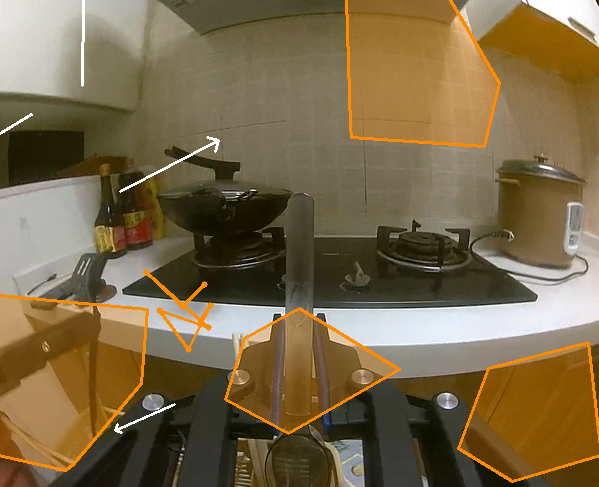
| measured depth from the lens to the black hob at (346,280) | 41.7 cm |
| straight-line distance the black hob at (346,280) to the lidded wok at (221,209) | 24.4 cm |
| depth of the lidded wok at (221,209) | 46.9 cm |
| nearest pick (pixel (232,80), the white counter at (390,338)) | The white counter at (390,338) |
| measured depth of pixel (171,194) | 48.7 cm |
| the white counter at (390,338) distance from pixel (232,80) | 88.4 cm |
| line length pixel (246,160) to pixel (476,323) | 77.3 cm |
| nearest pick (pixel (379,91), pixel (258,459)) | Pixel (258,459) |
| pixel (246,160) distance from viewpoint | 84.7 cm |
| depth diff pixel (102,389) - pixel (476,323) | 11.7 cm |
